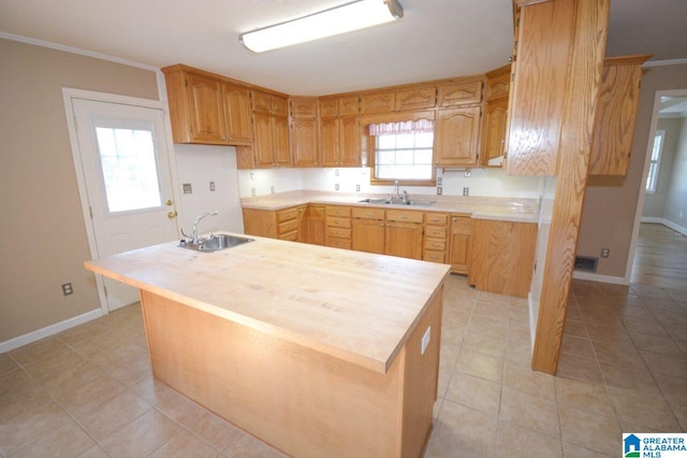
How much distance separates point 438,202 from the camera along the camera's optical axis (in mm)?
4297

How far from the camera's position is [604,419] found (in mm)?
1746

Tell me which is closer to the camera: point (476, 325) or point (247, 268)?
point (247, 268)

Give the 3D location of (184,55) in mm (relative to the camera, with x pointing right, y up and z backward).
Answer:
(-1498, 1630, -2855)

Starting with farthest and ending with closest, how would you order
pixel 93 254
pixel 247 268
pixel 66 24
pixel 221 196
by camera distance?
pixel 221 196
pixel 93 254
pixel 66 24
pixel 247 268

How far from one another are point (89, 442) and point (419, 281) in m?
1.99

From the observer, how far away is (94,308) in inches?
118

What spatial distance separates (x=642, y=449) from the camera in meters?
1.57

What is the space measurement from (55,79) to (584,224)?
5.61m

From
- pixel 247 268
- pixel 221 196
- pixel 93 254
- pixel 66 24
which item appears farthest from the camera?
pixel 221 196

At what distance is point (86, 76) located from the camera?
2.75 metres

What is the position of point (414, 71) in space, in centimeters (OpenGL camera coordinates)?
(81, 177, -343)

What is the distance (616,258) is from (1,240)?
6.07 meters

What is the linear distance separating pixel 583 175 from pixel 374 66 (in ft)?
7.42

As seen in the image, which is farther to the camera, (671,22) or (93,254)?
(93,254)

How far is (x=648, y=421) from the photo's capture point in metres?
1.73

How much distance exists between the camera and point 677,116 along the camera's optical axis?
6316 millimetres

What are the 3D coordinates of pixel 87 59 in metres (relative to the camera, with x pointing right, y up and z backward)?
(-2.30, 1.52, -2.73)

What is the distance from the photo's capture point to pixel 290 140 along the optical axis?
185 inches

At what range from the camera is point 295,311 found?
1206 millimetres

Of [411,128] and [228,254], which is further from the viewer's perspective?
[411,128]

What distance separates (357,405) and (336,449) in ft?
0.98

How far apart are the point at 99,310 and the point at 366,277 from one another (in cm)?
298
